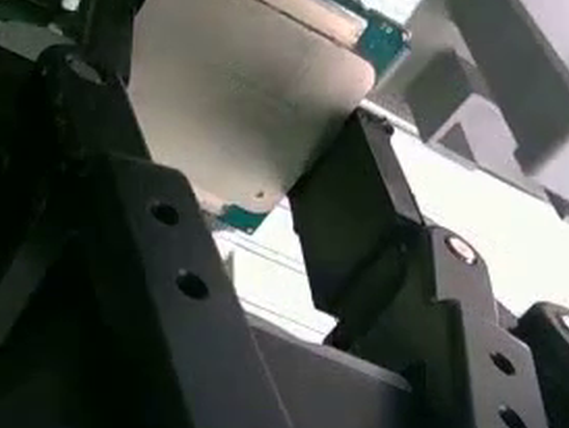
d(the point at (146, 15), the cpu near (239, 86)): 2.1 centimetres
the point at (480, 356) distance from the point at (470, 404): 1.0 centimetres
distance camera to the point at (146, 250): 8.0 centimetres
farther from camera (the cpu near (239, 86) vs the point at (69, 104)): the cpu near (239, 86)
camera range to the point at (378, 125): 15.4 centimetres
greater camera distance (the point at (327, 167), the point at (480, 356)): the point at (327, 167)
